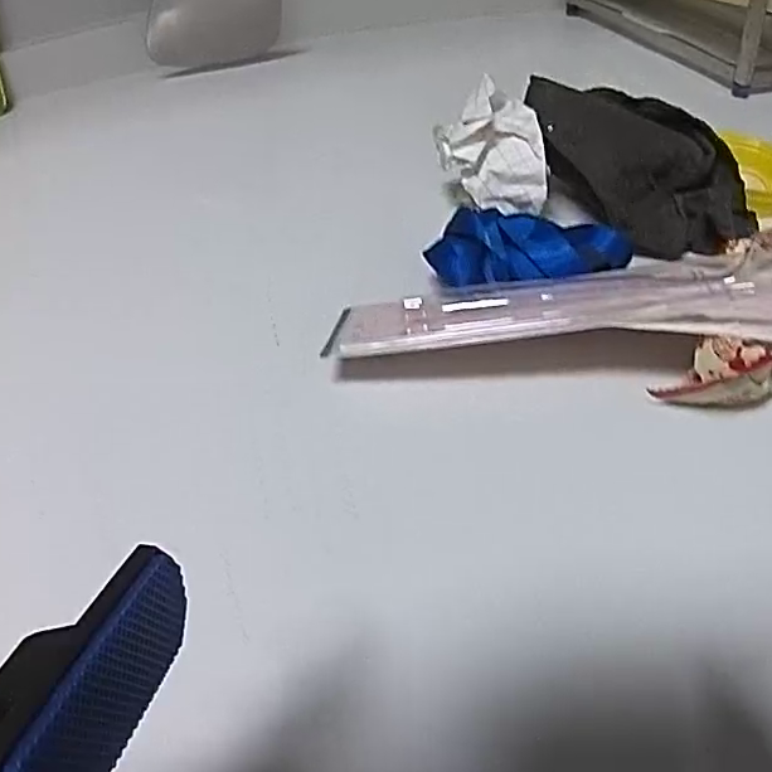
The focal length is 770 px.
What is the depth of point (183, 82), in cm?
48.8
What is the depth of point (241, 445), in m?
0.240
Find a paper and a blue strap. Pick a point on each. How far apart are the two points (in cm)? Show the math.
Paper: pixel (495, 158), depth ≈ 32.6 cm
Blue strap: pixel (481, 249), depth ≈ 29.6 cm
Difference across the image ≈ 4.4 cm
Depth difference = 32.6 - 29.6 = 3.0 cm
Straight-line distance = √(difference across the image² + depth difference²) = √(4.4² + 3.0²) = 5.3 cm
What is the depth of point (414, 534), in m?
0.219
